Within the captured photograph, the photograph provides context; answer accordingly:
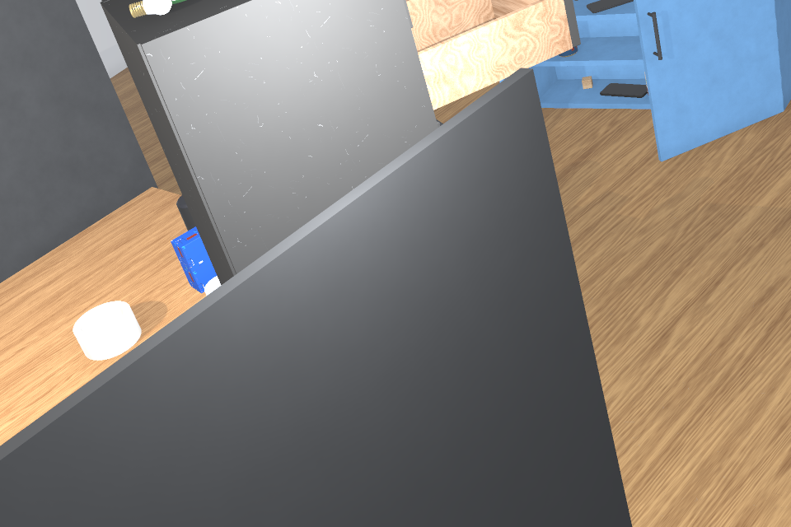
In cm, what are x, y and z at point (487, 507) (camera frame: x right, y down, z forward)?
(12.8, 33.9, 148.8)

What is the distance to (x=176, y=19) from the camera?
123.0 cm

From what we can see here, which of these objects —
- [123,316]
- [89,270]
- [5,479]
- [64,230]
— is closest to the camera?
[5,479]

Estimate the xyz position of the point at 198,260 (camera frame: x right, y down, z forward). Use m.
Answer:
(-0.341, -0.005, 1.861)

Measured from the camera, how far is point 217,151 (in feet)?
4.155

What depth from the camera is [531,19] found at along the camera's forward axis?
1394 mm

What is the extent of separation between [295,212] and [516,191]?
287mm

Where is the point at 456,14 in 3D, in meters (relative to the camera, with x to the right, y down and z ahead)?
(0.090, -0.367, 1.577)

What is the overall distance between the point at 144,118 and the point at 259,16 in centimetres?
348.0

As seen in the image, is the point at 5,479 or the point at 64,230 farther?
the point at 64,230

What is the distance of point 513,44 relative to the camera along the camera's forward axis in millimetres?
1398

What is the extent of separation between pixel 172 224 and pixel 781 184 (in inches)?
63.93

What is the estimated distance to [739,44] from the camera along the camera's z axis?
2998 mm

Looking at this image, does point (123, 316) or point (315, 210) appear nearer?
point (315, 210)

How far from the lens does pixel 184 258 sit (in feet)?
6.078

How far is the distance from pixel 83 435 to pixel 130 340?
799 millimetres

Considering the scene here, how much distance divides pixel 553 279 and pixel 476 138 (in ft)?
0.897

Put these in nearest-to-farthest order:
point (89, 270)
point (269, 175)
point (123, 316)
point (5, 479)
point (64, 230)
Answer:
point (5, 479)
point (269, 175)
point (123, 316)
point (89, 270)
point (64, 230)

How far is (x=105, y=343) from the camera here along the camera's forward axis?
1.769m

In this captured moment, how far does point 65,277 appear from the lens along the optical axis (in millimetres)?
2080

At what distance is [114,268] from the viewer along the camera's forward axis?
6.749ft

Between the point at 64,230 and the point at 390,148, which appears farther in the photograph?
the point at 64,230

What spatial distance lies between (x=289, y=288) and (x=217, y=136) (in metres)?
0.228
